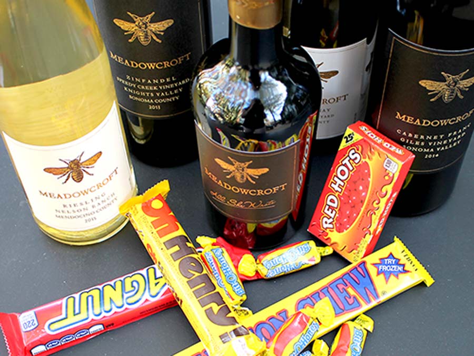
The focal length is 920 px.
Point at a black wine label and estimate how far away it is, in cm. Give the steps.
Pixel: (248, 180)
Opposite edges: (201, 165), (296, 194)
Size in the image = √((296 - 201)² + (194 - 165)²) = 99 px
Actual size ≈ 5.9 cm
Depth = focal length × actual size / size in the image = 920 × 5.9 / 99 = 54.8 cm
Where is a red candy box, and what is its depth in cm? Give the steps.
Pixel: (359, 191)
Opposite edges: (337, 251), (381, 133)
Size in the image = √((381 - 337)² + (251 - 133)²) = 126 px
Actual size ≈ 7.8 cm
Depth = focal length × actual size / size in the image = 920 × 7.8 / 126 = 57.0 cm
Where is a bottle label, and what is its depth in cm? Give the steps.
Pixel: (76, 177)
Opposite edges: (23, 189), (129, 164)
Size in the image = √((129 - 23)² + (189 - 164)²) = 109 px
Actual size ≈ 6.6 cm
Depth = focal length × actual size / size in the image = 920 × 6.6 / 109 = 55.7 cm
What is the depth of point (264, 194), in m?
0.548
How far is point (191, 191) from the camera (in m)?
0.628
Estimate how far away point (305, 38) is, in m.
0.584
